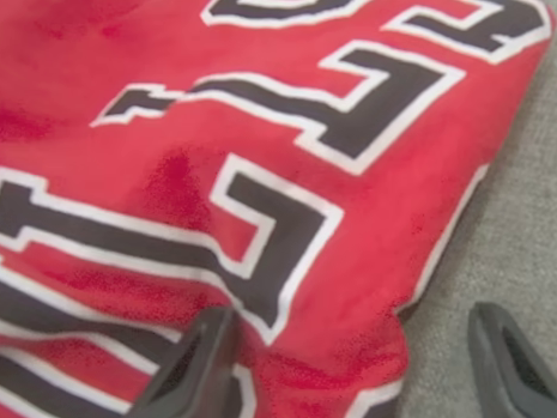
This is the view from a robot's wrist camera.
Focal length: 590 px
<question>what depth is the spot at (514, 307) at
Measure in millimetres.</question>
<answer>about 90 mm</answer>
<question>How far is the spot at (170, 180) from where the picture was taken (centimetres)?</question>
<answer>about 10.1 cm</answer>
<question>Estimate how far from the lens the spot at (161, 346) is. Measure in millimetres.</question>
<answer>about 98 mm</answer>
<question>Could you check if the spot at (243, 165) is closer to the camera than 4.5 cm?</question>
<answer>no</answer>
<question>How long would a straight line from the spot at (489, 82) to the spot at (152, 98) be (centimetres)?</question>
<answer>about 6.1 cm</answer>
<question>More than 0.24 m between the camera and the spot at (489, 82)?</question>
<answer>no</answer>
